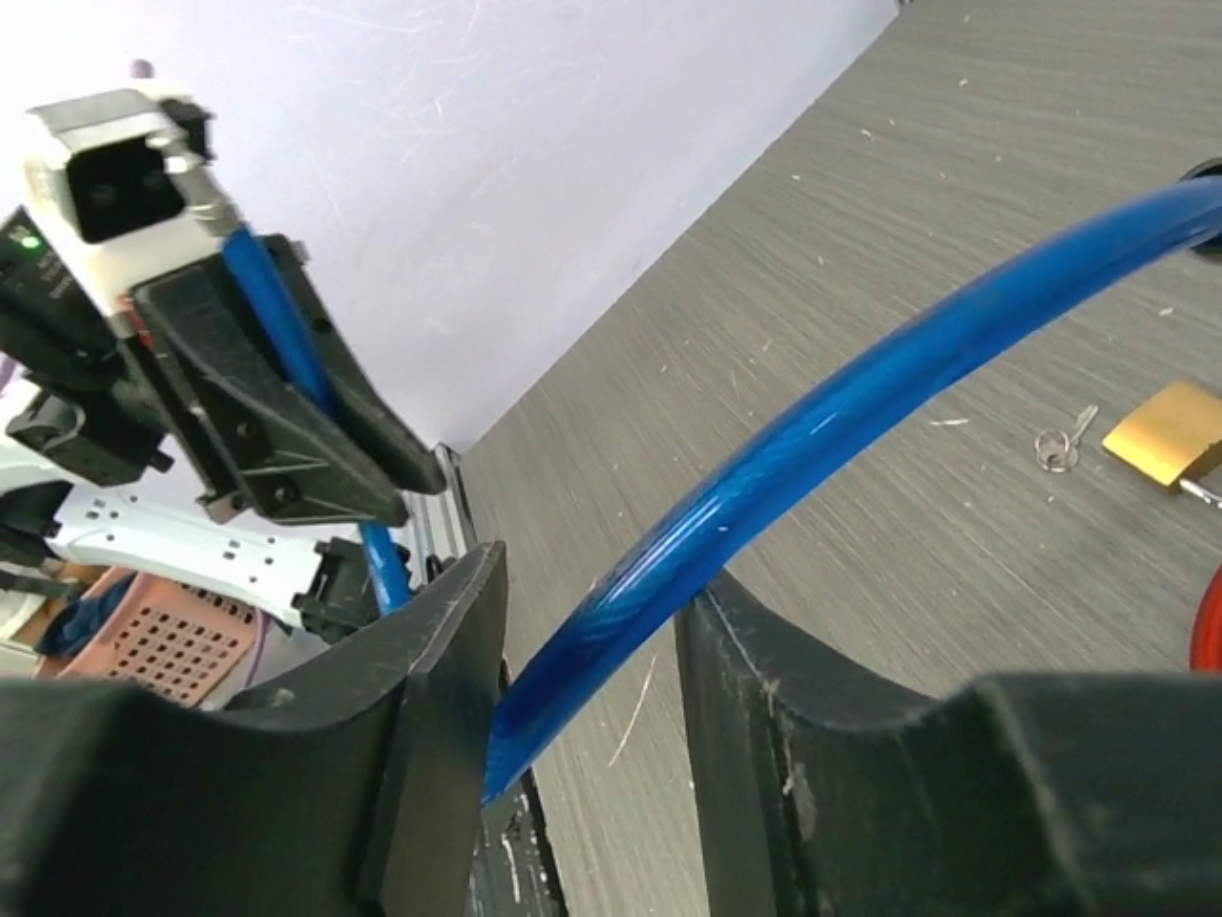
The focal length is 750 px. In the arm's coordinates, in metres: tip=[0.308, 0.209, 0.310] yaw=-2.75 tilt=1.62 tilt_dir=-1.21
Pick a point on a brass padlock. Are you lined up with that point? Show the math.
Brass padlock: at (1169, 438)
Where the gripper would land if lowered vertically: (1020, 882)
Error right in the image: about 0.137 m
Error up in the image: about 0.165 m
Image right, in the arm's axes = (cos(yaw), sin(yaw)) = (cos(-2.75), sin(-2.75)) = (-0.924, -0.382)
Image up, in the arm's axes = (-sin(yaw), cos(yaw)) = (0.382, -0.924)
Move = error right * image right + error up * image up = 0.137 * (-0.924, -0.382) + 0.165 * (0.382, -0.924) = (-0.064, -0.205) m
New position = tip + move = (0.308, 0.209) + (-0.064, -0.205) = (0.244, 0.004) m
Distance to move = sqrt((-0.064)^2 + (-0.205)^2) = 0.215 m
Lined up (within 0.02 m)? 0.215 >= 0.02, so no
